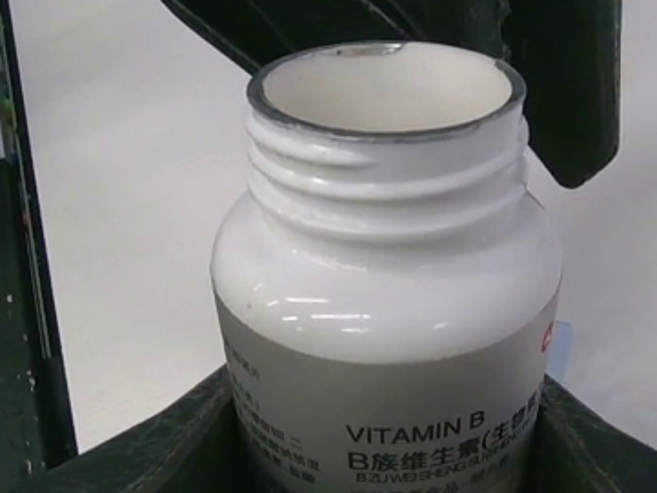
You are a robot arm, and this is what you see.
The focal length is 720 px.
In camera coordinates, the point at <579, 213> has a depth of 37.4 cm.
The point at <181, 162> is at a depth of 45.7 cm.
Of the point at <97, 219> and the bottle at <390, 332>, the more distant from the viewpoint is the point at <97, 219>.
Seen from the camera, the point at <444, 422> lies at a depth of 9.1 cm.
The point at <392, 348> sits 8.5 cm from the camera.
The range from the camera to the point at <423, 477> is 9.6 cm.
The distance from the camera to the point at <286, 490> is 10.5 cm.
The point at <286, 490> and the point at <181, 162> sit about 37.2 cm from each other.
